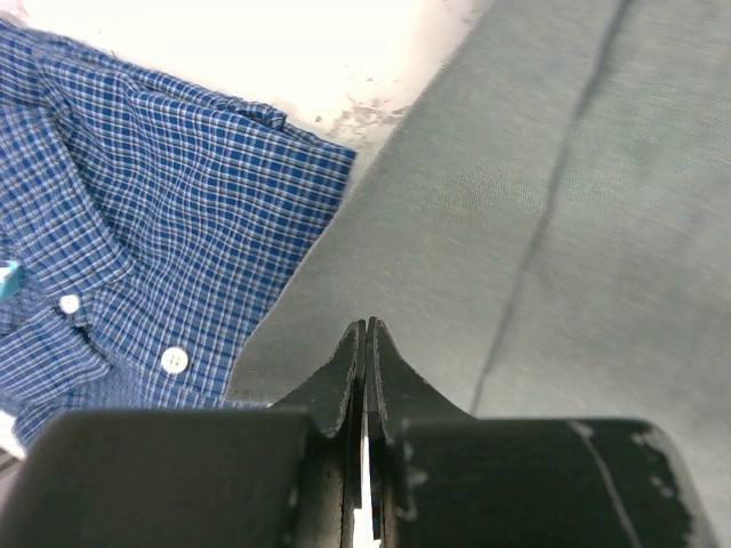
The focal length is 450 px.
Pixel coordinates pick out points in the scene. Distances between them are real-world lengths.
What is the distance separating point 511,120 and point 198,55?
161mm

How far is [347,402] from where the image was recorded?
0.268 feet

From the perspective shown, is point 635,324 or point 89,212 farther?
point 89,212

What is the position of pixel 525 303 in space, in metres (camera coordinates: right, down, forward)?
(0.066, 0.012, 0.190)

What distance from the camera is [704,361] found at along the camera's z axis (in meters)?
0.192

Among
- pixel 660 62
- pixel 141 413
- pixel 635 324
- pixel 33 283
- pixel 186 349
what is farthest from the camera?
pixel 33 283

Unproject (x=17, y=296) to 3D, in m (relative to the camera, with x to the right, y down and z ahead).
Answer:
(-0.212, 0.012, 0.264)

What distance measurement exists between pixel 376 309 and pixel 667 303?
0.408 feet

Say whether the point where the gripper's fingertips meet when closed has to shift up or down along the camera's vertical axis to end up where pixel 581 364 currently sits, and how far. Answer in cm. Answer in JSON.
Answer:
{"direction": "down", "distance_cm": 2.1}

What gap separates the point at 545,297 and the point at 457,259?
0.041 meters

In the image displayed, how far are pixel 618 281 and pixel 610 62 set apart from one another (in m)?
0.088

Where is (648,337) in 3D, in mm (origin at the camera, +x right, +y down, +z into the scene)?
(120, 27, 194)

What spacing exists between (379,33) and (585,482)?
0.685ft

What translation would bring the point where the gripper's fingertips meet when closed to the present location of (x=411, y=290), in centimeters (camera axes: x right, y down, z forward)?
(1.9, -1.2, 4.4)

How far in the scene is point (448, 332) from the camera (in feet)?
0.649

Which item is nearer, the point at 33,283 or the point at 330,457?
the point at 330,457

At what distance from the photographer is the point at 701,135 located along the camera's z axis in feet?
0.568

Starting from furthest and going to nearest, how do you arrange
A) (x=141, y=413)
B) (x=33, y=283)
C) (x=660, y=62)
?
(x=33, y=283), (x=660, y=62), (x=141, y=413)

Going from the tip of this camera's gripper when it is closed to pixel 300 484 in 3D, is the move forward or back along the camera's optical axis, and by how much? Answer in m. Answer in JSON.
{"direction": "back", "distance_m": 0.113}

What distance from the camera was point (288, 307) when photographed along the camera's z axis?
0.640 ft

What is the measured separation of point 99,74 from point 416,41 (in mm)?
149

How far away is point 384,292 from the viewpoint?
0.639 ft

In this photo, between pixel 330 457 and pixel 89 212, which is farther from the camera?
pixel 89 212

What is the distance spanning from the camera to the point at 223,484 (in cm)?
3.1

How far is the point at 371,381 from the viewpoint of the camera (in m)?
0.093

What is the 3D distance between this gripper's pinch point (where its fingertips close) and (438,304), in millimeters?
54

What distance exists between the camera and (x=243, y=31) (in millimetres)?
217
